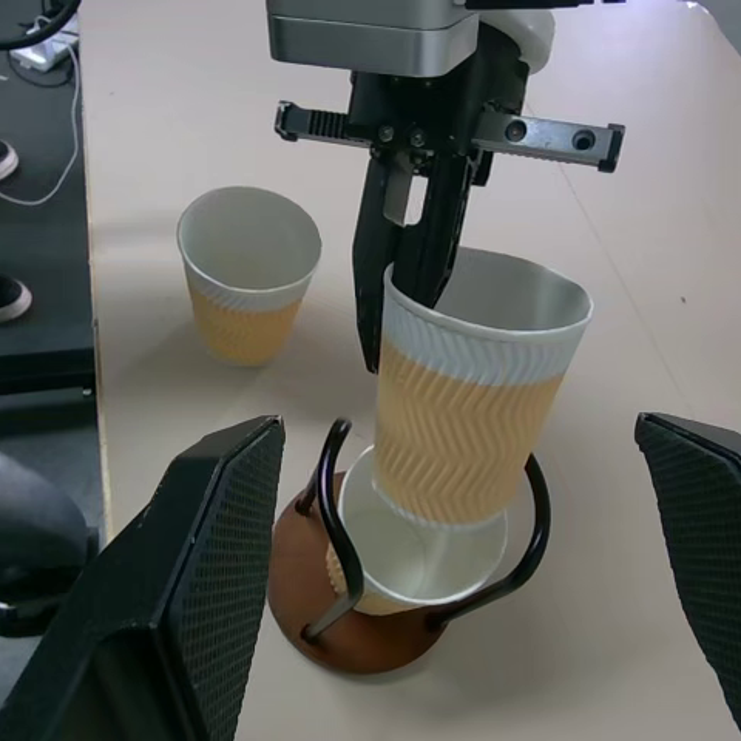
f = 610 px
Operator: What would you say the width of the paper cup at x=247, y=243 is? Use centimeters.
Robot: 6.6 cm
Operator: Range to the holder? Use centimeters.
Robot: 30.2 cm
